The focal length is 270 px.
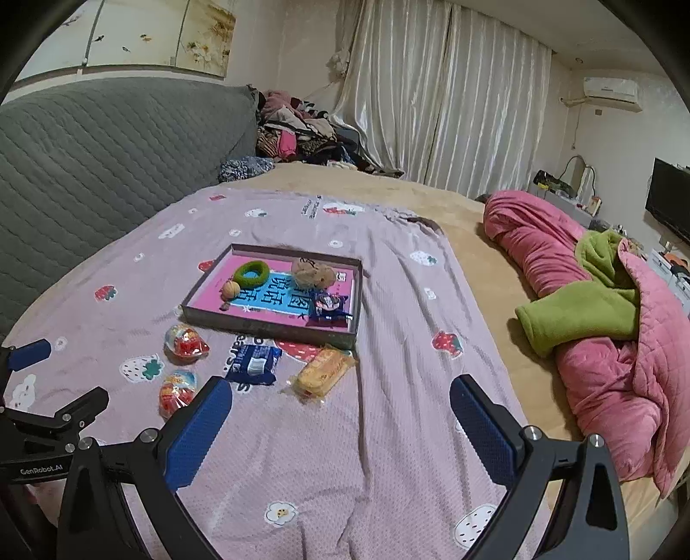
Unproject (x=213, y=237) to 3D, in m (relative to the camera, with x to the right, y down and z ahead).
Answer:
(-0.339, -0.168, 0.628)

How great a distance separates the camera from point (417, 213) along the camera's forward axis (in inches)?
39.78

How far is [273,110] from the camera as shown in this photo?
5.131 feet

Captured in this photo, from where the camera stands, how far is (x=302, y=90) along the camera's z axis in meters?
2.038

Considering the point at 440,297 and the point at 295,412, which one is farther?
the point at 440,297

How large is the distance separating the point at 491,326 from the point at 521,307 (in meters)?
0.084

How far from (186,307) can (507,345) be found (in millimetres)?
602

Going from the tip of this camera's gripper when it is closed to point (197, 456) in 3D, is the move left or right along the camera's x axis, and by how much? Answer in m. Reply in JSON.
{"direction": "left", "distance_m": 0.052}

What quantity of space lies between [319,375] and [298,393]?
0.039m

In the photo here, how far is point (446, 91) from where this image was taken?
5.968 ft

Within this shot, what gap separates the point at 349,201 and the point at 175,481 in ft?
3.340

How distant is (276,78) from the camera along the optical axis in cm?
195.4

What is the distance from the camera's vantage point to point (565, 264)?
53.1 centimetres

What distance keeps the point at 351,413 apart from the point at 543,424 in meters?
0.320

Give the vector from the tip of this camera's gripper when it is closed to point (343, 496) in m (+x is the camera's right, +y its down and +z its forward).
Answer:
(0.001, 0.168, 0.093)

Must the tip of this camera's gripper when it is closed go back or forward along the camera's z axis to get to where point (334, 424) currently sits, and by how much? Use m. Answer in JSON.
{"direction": "forward", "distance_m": 0.164}

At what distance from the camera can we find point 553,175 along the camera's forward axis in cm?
214.9

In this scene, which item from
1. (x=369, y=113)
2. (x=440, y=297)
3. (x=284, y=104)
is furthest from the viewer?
(x=369, y=113)

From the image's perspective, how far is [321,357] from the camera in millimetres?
354

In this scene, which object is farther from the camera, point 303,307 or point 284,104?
point 284,104

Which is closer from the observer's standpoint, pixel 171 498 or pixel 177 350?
pixel 171 498

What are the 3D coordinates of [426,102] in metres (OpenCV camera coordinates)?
(0.825, -1.947, 1.952)

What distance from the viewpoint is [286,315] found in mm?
450

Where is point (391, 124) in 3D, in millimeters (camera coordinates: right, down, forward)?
(480, -1733, 2142)

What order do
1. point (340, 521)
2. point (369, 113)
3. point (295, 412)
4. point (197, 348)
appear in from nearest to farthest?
point (340, 521)
point (295, 412)
point (197, 348)
point (369, 113)

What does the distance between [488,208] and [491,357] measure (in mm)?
699

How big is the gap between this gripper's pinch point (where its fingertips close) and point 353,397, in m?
0.220
